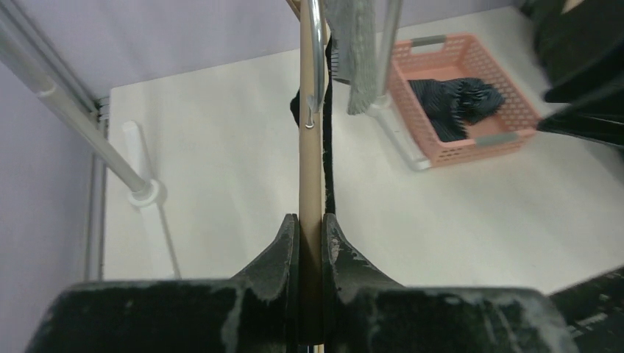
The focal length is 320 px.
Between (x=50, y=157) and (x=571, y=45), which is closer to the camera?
(x=50, y=157)

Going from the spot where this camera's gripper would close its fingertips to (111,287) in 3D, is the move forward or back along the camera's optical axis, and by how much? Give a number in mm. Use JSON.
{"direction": "back", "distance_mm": 113}

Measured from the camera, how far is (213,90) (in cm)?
71.8

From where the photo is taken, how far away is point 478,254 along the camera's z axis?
512 mm

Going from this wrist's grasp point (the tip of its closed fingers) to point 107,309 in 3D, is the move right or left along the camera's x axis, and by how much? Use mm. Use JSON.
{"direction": "left", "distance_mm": 21}

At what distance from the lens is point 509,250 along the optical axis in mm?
515

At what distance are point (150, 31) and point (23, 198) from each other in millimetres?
396

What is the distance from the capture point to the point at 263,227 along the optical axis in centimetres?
53.7

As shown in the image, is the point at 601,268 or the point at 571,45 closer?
the point at 601,268

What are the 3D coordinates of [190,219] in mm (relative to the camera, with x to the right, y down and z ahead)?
(-218, 73, 546)

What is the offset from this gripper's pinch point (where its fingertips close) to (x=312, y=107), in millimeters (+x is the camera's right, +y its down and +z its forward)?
(0, -52, 5)

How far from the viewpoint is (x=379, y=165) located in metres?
0.606

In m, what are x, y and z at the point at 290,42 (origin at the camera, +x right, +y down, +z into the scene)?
(-0.066, -0.335, 0.785)

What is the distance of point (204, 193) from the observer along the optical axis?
1.886 feet

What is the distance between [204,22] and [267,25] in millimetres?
139

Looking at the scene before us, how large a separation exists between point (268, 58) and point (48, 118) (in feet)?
1.523

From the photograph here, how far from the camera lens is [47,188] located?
0.528m

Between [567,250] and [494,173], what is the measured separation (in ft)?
0.554

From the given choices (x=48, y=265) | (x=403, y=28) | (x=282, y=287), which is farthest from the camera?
(x=403, y=28)

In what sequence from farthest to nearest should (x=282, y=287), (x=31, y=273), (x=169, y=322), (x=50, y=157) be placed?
(x=50, y=157) → (x=31, y=273) → (x=282, y=287) → (x=169, y=322)

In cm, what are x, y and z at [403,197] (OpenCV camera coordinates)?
(15.5, 3.6, 56.9)

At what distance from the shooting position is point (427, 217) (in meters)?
0.547

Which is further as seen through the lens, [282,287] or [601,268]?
[601,268]

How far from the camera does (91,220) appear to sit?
22.70 inches

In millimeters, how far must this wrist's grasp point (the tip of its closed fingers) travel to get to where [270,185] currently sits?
441

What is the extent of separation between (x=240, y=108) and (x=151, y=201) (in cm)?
26.8

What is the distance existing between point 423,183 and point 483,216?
11.4 centimetres
